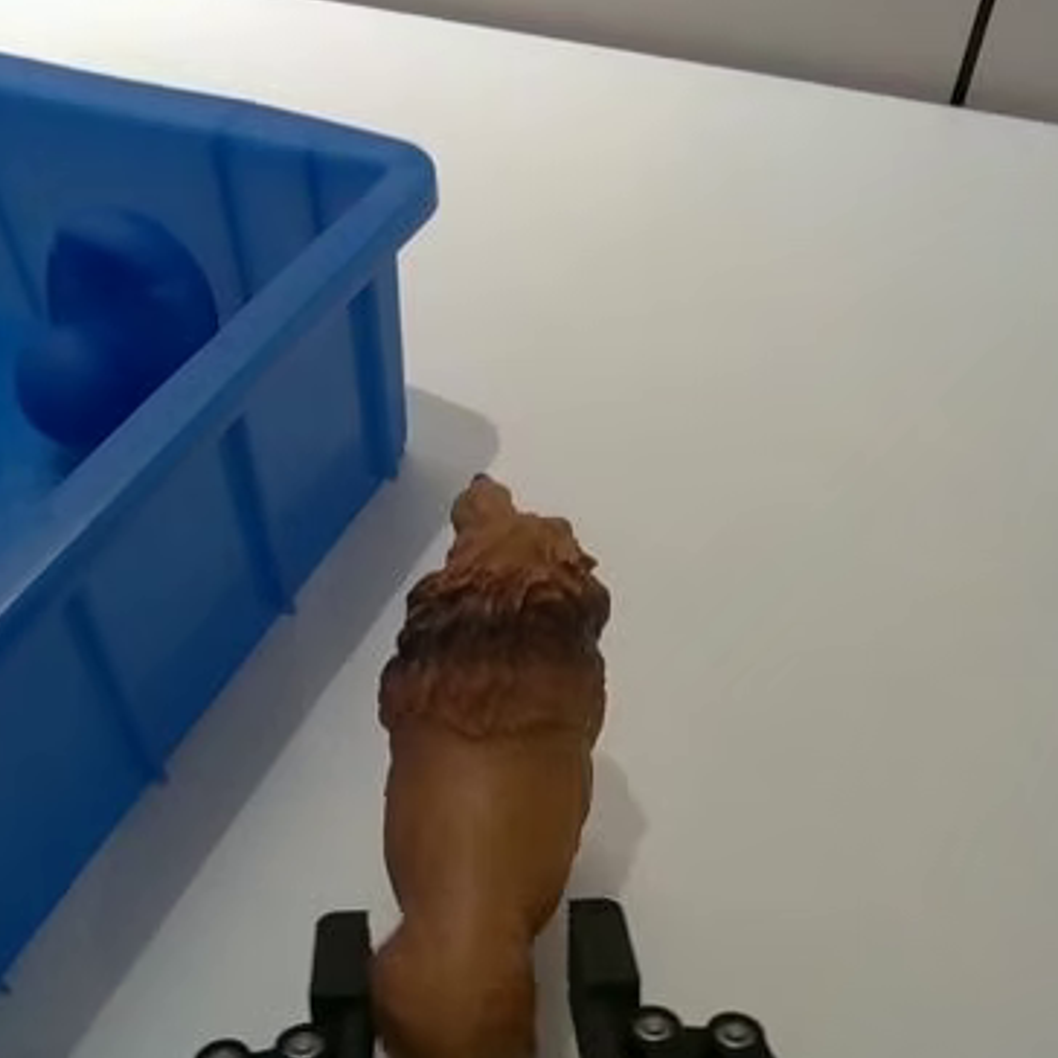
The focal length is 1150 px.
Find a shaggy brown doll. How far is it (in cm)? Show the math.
Pixel: (489, 745)
Edges: (385, 816), (577, 845)
Size in the image = sqrt((577 - 385)^2 + (845 - 816)^2) = 194 px
Real size ≈ 2.9 cm
Depth = focal length * real size / size in the image = 1150 * 2.9 / 194 = 17.2 cm
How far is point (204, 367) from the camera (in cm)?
19.1
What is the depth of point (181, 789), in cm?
22.1
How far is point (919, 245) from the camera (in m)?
0.328
